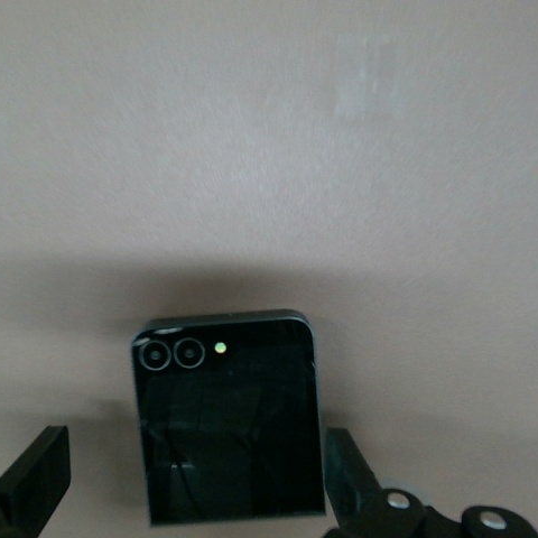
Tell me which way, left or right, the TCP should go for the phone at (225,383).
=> right
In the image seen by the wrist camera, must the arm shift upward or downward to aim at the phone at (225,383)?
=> up
